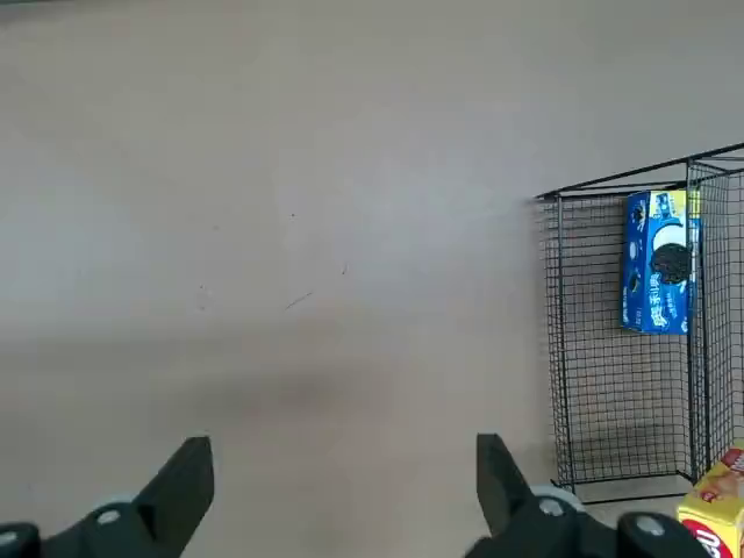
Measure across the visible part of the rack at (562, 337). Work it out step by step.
Real size: about 42.2 cm
Opposite edges: (639, 169), (658, 477)
Size in pixels = sqrt((658 - 639)^2 + (477 - 169)^2) = 309 px
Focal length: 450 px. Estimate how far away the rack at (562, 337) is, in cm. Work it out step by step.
Distance = focal length * real size / size in pixels = 450 * 42.2 / 309 = 61.5 cm
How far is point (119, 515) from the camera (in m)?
0.10
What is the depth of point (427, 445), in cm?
61.7
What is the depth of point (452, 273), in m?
0.60
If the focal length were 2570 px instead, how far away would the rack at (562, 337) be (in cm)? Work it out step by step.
Distance = focal length * real size / size in pixels = 2570 * 42.2 / 309 = 351.0 cm
